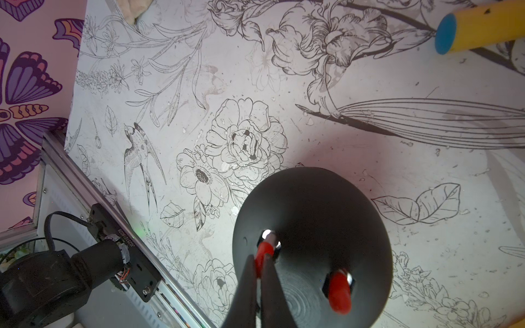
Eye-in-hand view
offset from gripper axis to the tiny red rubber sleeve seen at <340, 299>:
1.5 in to the right / 0.2 in down
